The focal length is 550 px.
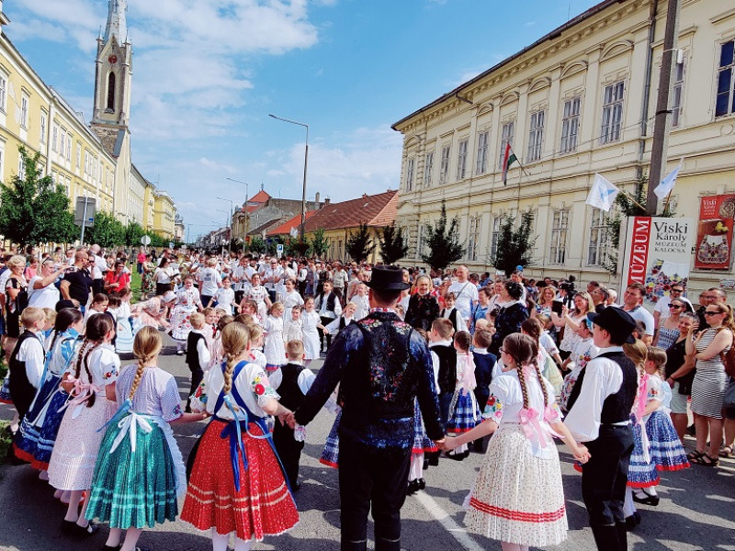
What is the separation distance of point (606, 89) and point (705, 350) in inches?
591

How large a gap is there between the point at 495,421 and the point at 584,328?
4179mm

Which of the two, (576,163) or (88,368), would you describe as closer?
(88,368)

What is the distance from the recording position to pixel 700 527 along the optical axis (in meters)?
4.92

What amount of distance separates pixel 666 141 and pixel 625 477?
25.8 feet

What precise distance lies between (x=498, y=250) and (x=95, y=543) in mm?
18168

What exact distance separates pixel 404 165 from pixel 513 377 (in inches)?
1285

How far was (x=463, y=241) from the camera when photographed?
27203 millimetres

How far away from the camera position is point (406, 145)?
35375 mm

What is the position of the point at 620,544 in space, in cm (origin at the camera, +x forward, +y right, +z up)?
(380, 176, -186)

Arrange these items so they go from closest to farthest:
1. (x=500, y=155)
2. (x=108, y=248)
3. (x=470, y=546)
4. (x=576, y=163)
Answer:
(x=470, y=546)
(x=576, y=163)
(x=500, y=155)
(x=108, y=248)

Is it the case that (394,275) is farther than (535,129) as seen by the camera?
No

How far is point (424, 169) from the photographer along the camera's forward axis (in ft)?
107

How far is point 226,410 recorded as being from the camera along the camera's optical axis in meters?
3.70

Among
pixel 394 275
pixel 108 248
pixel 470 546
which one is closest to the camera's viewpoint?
pixel 394 275

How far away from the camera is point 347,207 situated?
5781 centimetres

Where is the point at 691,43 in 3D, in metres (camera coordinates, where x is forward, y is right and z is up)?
(15.51, 9.16, 6.56)

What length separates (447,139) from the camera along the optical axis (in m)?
30.0

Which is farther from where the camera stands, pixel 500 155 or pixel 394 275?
pixel 500 155

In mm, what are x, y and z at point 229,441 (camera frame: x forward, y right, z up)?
(3668, -925, -1110)

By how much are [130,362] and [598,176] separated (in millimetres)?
10420

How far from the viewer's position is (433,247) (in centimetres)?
2506

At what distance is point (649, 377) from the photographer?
5090 millimetres
